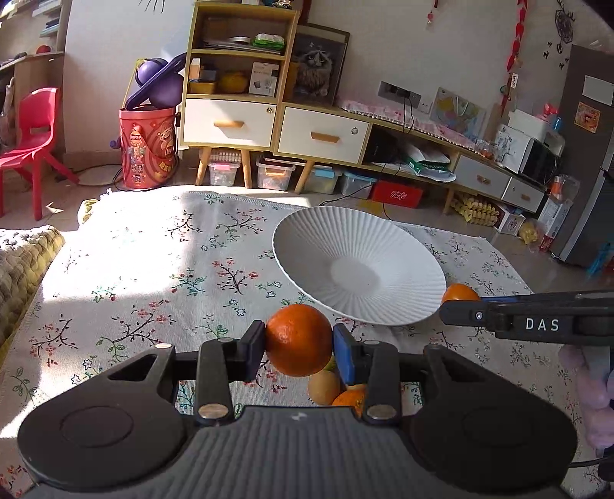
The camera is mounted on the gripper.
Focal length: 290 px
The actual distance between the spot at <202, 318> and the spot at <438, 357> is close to 21.8 cm.
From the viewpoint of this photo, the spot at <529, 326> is 10.5 cm away.
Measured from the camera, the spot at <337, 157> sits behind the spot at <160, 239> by 84.1 cm.
